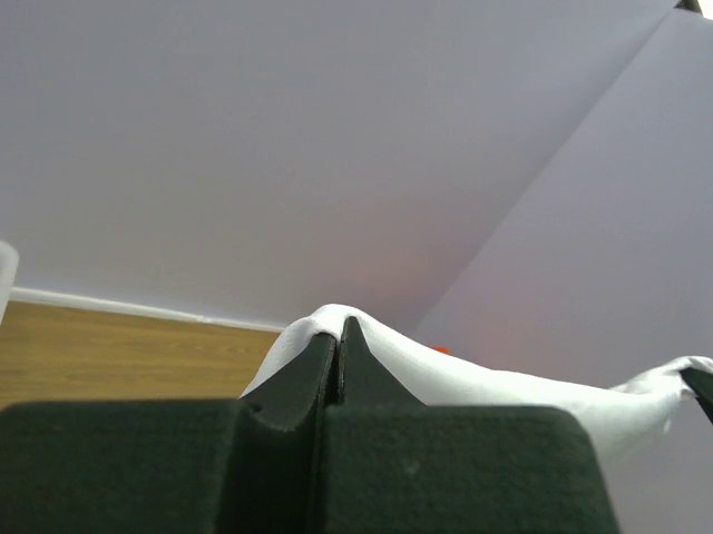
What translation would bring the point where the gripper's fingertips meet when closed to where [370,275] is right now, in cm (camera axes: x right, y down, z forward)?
(3.1, -1.2, 81.7)

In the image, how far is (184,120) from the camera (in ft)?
1.98

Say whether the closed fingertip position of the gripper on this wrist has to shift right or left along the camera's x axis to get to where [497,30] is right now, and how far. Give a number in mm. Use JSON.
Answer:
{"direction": "right", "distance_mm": 236}

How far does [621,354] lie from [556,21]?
608mm

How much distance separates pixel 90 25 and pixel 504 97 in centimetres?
66.1

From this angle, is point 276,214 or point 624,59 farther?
point 624,59

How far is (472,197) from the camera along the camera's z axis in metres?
0.95

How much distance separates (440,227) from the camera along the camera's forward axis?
0.96 metres

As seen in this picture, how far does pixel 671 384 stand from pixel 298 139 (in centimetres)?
58.1

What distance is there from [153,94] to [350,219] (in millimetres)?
397

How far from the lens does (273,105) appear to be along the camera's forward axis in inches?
25.28

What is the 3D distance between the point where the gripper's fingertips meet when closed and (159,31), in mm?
546

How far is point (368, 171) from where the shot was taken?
788 mm

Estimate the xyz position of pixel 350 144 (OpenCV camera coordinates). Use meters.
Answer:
(-0.015, -0.217, 0.737)

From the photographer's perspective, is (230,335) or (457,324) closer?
(230,335)

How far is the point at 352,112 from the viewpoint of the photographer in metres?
0.70

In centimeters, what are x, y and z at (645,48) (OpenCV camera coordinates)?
(57.6, -45.1, 86.8)

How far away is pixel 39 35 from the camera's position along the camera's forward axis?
0.48 metres

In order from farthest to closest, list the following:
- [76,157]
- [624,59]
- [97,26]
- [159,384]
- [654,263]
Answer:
[624,59], [654,263], [159,384], [76,157], [97,26]

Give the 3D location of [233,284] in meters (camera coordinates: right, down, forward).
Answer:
(-0.237, 0.022, 0.821)

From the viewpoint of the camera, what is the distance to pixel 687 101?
79.5 cm

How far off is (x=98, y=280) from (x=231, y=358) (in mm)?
251

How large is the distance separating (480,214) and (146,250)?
2.268 ft

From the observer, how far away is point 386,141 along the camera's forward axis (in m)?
0.76

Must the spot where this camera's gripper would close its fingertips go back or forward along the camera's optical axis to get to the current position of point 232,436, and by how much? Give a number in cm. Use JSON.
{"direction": "back", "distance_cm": 11.4}

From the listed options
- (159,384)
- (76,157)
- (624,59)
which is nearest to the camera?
(76,157)

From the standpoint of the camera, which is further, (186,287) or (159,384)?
(186,287)
